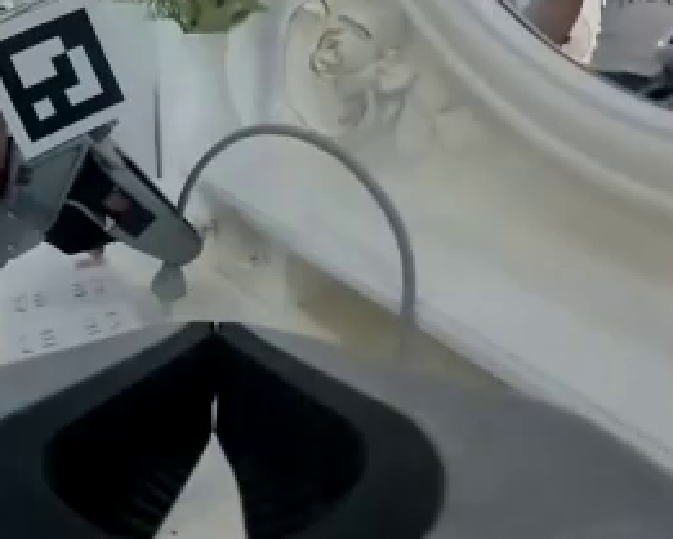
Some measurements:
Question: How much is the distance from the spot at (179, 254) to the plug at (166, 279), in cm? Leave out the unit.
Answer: 3.2

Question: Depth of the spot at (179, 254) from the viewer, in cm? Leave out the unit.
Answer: 24.5

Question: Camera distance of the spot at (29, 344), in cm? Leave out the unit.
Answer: 21.0

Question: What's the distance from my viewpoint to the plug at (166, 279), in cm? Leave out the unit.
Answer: 26.5

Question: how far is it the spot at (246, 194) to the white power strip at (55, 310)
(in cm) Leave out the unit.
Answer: 16.3

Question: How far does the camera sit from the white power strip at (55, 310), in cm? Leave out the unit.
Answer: 23.6

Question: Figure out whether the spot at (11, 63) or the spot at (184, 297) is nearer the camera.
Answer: spot at (11, 63)

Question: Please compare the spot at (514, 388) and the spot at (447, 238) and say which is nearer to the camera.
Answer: spot at (514, 388)

